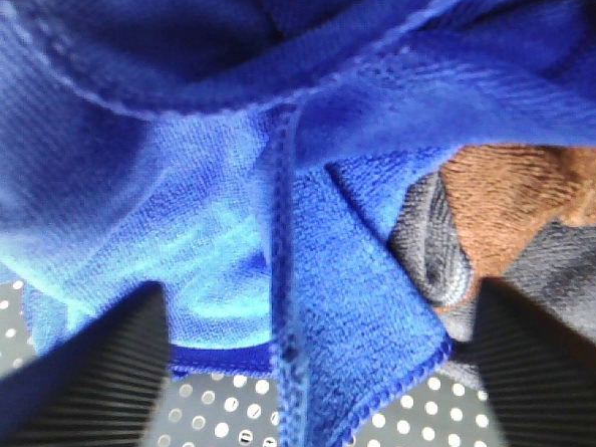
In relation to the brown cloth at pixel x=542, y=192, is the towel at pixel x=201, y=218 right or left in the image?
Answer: Left
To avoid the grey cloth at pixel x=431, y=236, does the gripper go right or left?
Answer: Left
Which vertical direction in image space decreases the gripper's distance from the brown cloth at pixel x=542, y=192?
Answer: Up
